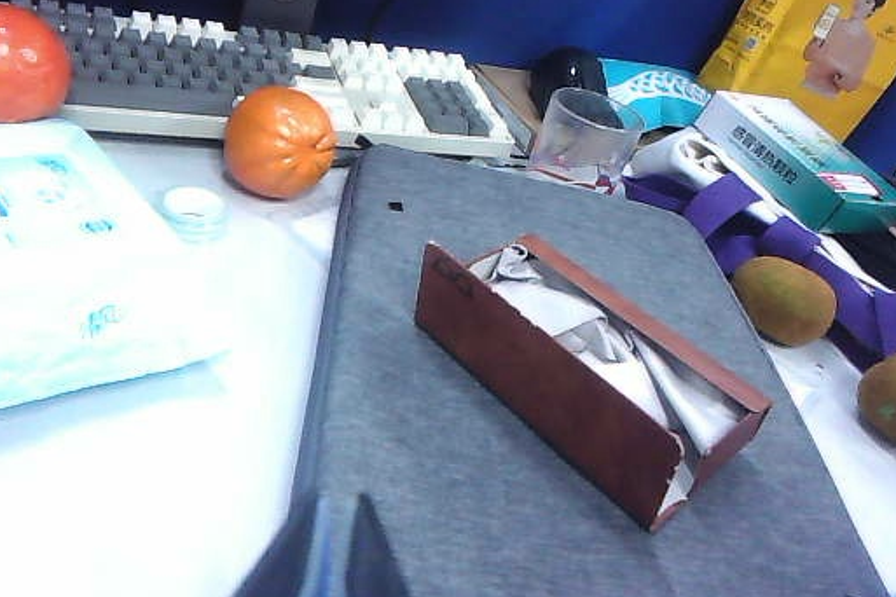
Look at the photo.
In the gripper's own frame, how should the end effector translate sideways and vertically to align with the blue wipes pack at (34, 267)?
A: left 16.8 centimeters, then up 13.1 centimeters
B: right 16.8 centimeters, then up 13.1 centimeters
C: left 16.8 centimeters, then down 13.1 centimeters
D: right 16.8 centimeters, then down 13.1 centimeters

C: left 16.8 centimeters, then down 13.1 centimeters

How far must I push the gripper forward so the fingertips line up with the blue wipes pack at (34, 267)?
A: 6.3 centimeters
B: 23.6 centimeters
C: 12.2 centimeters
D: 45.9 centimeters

B: 23.6 centimeters

